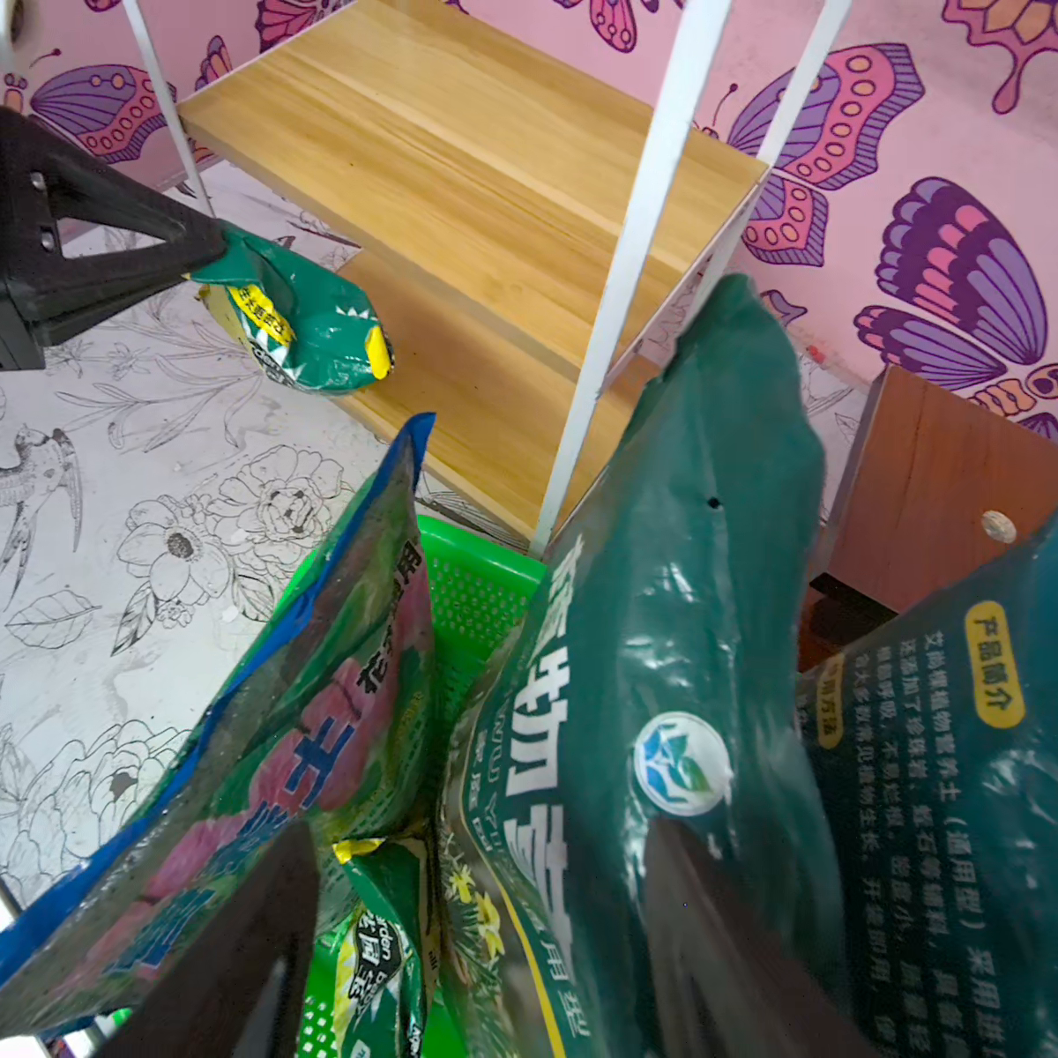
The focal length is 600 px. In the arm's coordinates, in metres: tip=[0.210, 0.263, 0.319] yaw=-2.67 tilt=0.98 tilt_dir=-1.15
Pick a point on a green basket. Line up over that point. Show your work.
Green basket: at (484, 582)
Spot straight below the gripper: (458, 872)
Error right in the image ~ 0.014 m
Error up in the image ~ 0.149 m
Image right, in the arm's axes = (cos(yaw), sin(yaw)) = (cos(-2.67), sin(-2.67)) = (-0.891, -0.454)
Image up, in the arm's axes = (-sin(yaw), cos(yaw)) = (0.454, -0.891)
Move = error right * image right + error up * image up = 0.014 * (-0.891, -0.454) + 0.149 * (0.454, -0.891) = (0.055, -0.139) m
Goal = tip + move = (0.210, 0.263) + (0.055, -0.139) = (0.265, 0.124) m
Length of the move = sqrt(0.055**2 + (-0.139)**2) = 0.149 m
Lined up before the move (within 0.02 m)? 0.149 >= 0.02, so no
